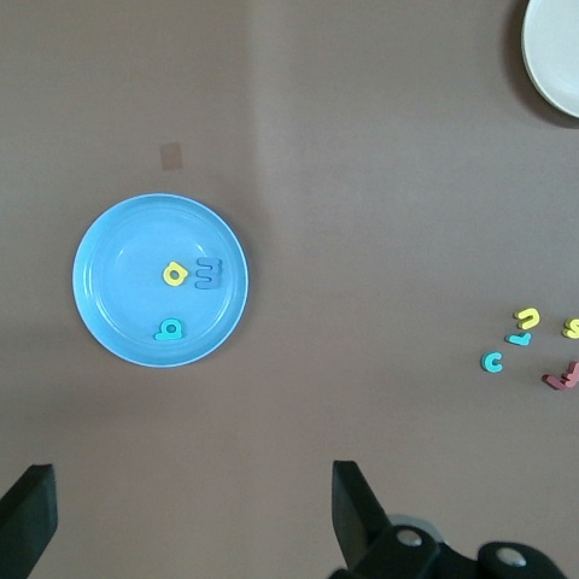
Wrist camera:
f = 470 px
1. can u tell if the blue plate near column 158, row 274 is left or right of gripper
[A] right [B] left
B
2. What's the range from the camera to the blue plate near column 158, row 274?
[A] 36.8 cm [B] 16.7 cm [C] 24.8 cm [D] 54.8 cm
D
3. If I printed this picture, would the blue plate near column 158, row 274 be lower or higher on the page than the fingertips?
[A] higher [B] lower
A
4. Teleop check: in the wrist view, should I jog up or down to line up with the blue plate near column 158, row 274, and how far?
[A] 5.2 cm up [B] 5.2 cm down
A
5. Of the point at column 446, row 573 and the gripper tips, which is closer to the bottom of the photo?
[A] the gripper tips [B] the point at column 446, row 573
B
